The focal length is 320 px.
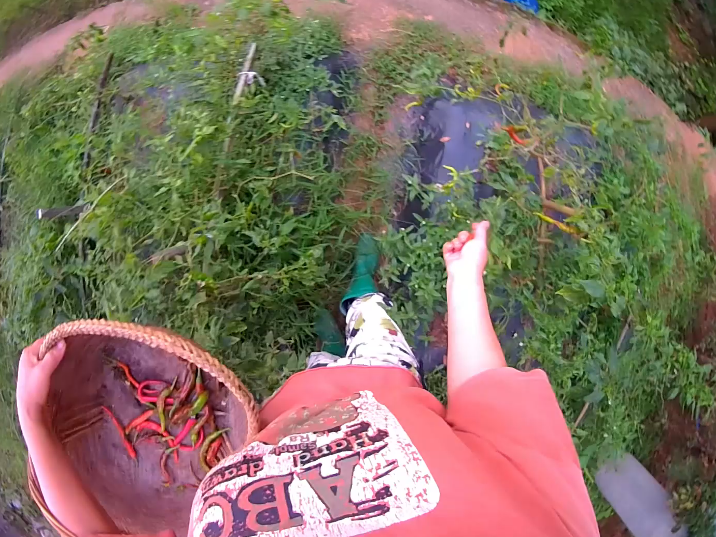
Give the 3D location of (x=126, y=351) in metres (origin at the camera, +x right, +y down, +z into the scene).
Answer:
(-0.389, 0.139, 0.422)

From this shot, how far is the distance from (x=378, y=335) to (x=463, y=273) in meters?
0.283

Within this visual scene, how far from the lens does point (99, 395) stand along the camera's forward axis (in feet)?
1.313

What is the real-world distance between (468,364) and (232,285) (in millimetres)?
473

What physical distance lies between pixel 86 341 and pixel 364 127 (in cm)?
108.9

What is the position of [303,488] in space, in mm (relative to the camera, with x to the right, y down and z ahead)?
(-39, 168, 200)

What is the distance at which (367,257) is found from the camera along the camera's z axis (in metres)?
1.171

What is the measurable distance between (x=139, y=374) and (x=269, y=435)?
1.084 ft

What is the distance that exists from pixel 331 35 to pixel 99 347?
4.078ft

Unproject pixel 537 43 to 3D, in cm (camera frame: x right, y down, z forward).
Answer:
(84.1, -102.8, 101.6)

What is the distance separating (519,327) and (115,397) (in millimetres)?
1209

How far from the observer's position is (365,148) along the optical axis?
1.114 metres

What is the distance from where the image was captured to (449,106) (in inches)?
39.40

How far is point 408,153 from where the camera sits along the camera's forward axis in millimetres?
1121

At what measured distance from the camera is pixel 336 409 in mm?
310

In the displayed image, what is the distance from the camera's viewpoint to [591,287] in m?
0.303

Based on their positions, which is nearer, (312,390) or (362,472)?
(362,472)

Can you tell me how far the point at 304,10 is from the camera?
945 mm

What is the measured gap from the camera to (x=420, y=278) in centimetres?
81.8
